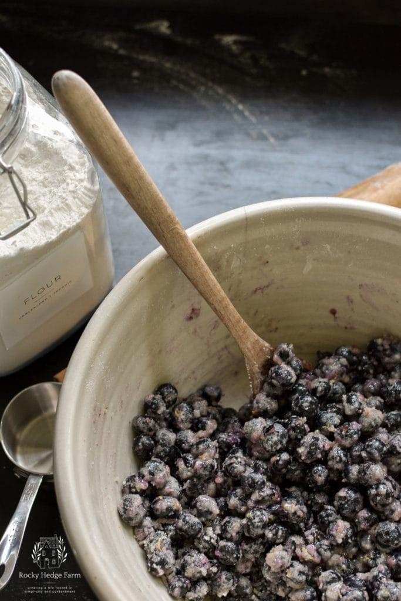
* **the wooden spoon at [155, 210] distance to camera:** 25.4 in
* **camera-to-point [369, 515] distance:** 25.9 in
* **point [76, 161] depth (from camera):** 28.4 in
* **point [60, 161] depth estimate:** 28.0 in
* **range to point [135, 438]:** 27.7 in
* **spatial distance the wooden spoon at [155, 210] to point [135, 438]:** 6.2 in
